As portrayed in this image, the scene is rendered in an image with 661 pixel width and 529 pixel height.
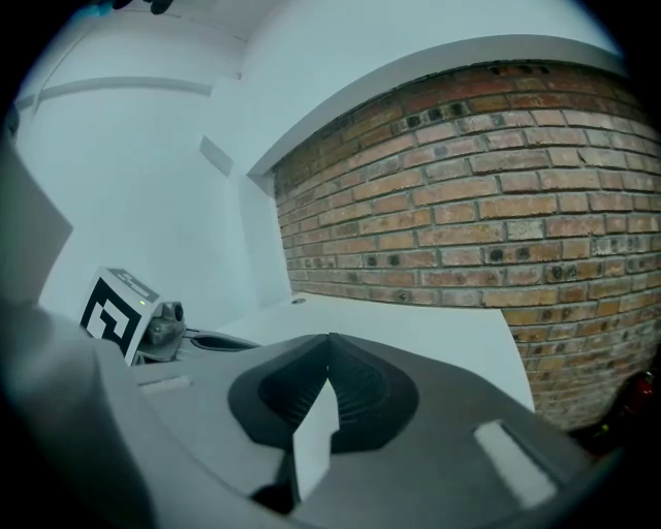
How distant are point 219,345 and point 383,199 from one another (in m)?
0.51

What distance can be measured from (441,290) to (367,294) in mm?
248

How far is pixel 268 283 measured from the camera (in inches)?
29.78

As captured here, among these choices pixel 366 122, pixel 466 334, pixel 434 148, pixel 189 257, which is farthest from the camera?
pixel 189 257

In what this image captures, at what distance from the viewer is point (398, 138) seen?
37.5 centimetres

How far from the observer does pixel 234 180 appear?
2.175ft

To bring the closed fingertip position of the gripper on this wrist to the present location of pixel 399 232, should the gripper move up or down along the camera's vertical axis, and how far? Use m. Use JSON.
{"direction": "up", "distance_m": 0.142}

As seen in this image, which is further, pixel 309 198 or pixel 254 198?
pixel 254 198

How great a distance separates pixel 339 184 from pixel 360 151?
13.8 cm

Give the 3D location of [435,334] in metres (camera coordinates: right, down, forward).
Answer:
(0.238, 0.164, 0.300)

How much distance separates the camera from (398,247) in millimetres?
452

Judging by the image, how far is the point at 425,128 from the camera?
320 millimetres

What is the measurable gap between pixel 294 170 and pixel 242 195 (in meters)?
0.28

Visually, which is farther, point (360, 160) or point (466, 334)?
point (360, 160)

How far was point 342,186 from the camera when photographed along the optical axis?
1.732 feet

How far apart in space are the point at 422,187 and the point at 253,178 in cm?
76.8

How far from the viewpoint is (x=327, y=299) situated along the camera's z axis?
64.8 cm

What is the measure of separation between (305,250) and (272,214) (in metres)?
0.29

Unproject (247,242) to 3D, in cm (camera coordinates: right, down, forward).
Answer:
(-40.0, -9.7, 69.0)

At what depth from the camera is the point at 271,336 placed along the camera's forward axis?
1.382 ft

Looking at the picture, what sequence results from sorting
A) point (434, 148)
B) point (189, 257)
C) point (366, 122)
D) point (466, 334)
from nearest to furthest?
point (466, 334)
point (434, 148)
point (366, 122)
point (189, 257)

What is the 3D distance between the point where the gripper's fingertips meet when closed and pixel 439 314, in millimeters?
410

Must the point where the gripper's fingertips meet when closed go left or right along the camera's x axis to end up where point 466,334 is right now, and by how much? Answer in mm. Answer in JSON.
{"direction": "right", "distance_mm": 304}

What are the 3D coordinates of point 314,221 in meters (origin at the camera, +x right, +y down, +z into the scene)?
(-0.070, -0.173, 0.643)

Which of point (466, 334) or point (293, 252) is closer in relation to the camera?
point (466, 334)

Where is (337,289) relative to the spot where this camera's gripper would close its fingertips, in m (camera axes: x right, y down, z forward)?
(0.032, 0.059, 0.528)

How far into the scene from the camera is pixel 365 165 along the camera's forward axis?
0.46m
